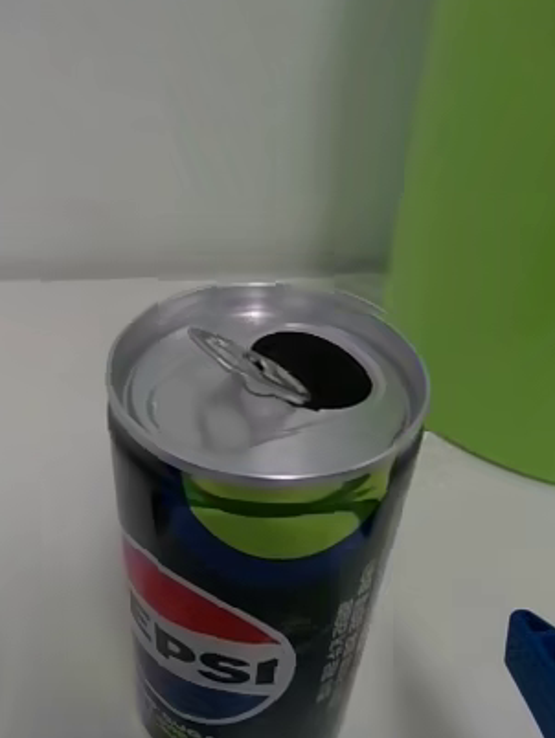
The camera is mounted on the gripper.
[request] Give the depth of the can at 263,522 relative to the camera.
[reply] ~101mm
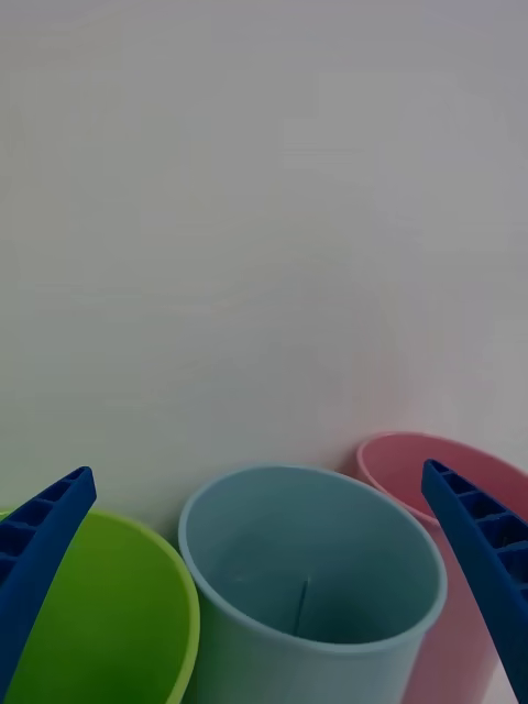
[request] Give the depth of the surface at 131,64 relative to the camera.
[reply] ~237mm
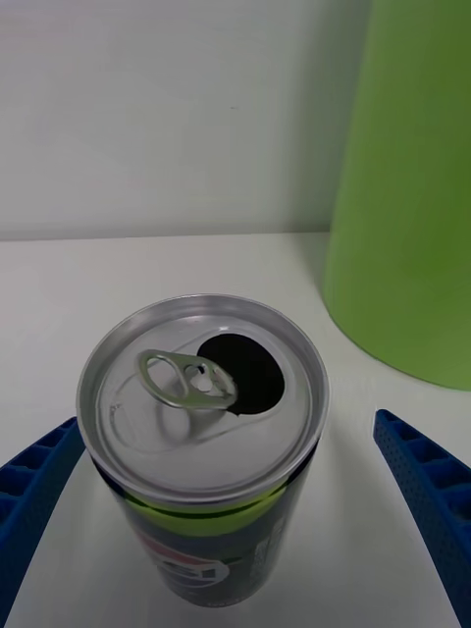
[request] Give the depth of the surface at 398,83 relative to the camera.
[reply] ~142mm
